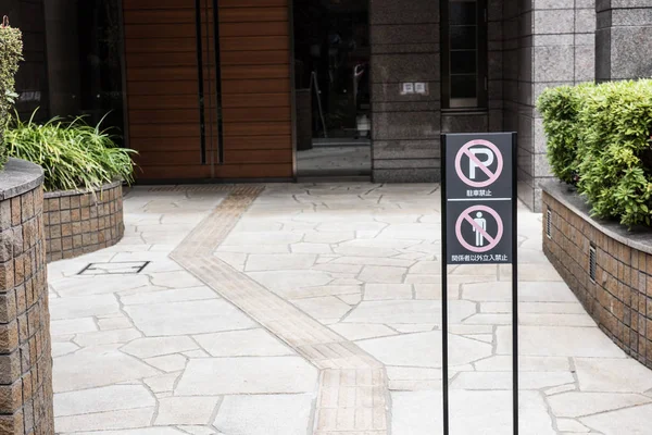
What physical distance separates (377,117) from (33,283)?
1063cm

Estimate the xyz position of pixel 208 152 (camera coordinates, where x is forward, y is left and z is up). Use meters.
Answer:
(15.28, 1.84, 1.01)

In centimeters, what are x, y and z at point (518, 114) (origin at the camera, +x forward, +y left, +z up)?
(1280, -252, 134)

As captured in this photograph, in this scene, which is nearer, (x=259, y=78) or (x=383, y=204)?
(x=383, y=204)

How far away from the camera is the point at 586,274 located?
7160 mm

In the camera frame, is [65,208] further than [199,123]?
No

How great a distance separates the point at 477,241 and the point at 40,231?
6.69 ft

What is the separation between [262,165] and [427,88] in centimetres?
285

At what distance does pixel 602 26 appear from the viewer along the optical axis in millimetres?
8992

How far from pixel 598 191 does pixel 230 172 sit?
9.16 m

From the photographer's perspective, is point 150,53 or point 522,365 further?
point 150,53

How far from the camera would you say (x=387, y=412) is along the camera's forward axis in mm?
5148

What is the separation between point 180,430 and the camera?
195 inches

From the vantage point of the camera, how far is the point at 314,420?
5.05m

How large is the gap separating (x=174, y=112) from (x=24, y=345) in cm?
1121

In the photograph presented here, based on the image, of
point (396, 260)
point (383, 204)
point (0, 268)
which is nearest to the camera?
point (0, 268)

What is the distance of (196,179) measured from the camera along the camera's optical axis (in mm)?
15367

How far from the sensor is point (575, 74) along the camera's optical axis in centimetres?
1157

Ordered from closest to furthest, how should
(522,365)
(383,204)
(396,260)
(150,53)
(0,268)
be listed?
(0,268), (522,365), (396,260), (383,204), (150,53)

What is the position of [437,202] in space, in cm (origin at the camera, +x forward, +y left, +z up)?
(1297, -147, 19)

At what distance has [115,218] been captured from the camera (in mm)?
10250

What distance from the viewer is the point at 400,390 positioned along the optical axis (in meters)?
5.52

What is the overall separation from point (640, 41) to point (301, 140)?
24.6ft
